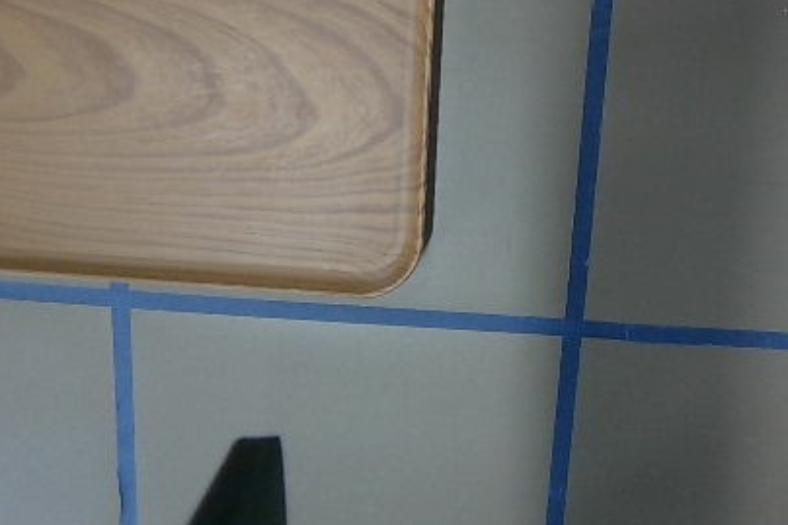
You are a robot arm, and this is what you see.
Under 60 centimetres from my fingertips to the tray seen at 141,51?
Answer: yes
